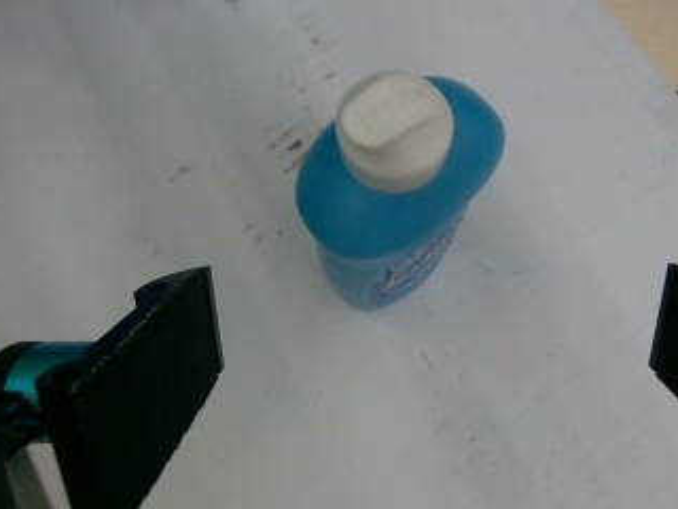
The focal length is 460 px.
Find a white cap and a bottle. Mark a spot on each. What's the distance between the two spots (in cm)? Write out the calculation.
White cap: at (397, 119), depth: about 11.7 cm
Bottle: at (403, 158), depth: about 12.2 cm
Offset across the image: about 0.9 cm
Depth offset = 12.2 - 11.7 = 0.5 cm
Straight-line distance = sqrt(offset across the image^2 + depth offset^2) = sqrt(0.9^2 + 0.5^2) = 1.0 cm
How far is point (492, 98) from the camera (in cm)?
34.0
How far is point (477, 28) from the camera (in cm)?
35.2
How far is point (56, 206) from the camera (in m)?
0.316
